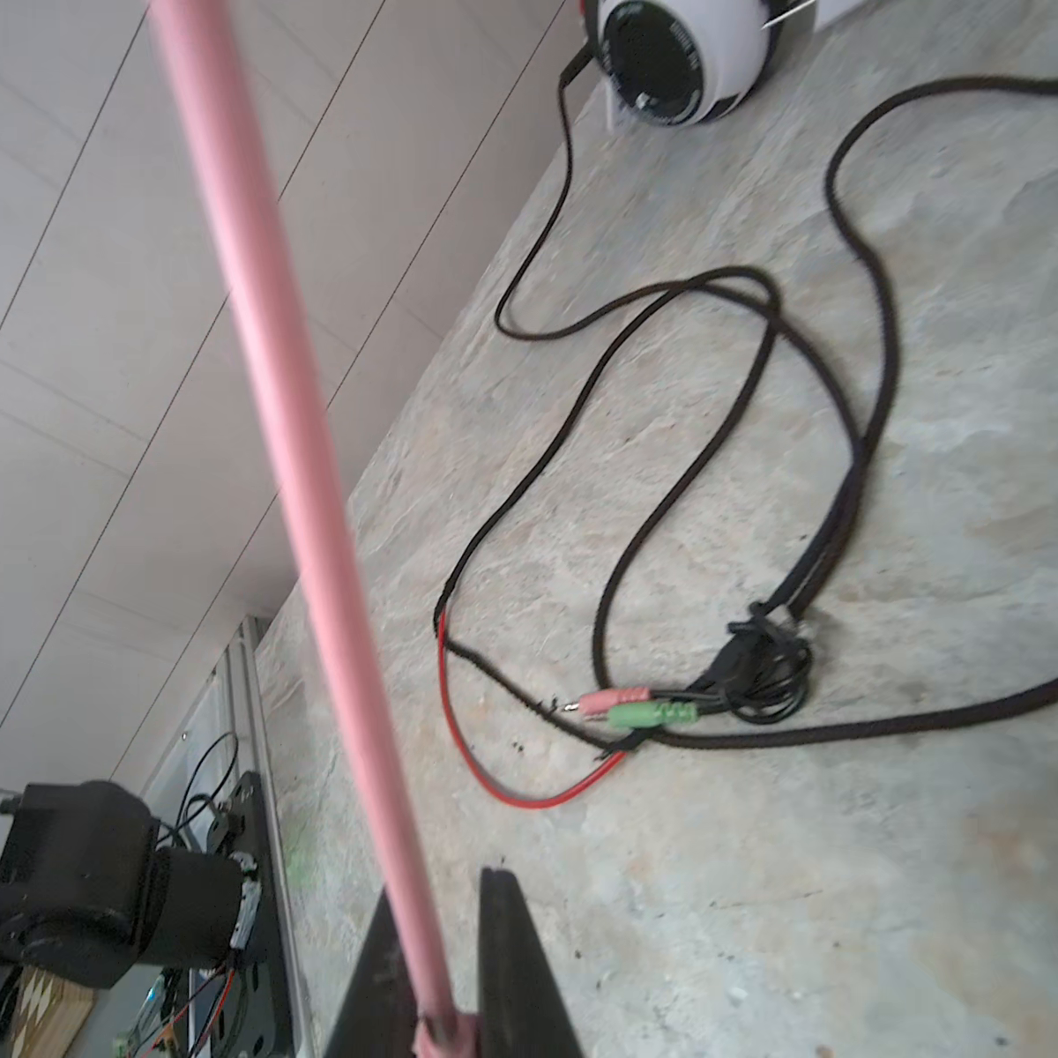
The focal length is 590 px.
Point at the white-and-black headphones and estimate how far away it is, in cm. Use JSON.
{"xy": [680, 53], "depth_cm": 30.9}
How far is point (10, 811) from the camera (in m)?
0.319
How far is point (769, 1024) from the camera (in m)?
0.167
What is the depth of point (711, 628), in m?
0.228
